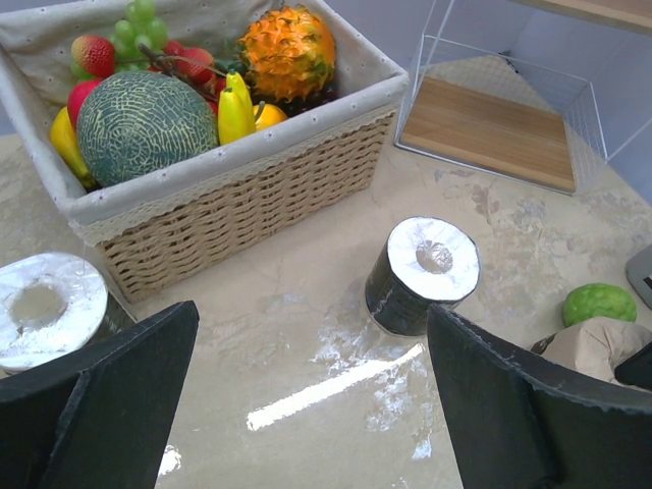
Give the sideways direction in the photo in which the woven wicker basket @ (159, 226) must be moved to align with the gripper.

Right.

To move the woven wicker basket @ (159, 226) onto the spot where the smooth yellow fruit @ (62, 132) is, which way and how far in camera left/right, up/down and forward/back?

Left 5.0 inches, up 4.0 inches and forward 2.1 inches.

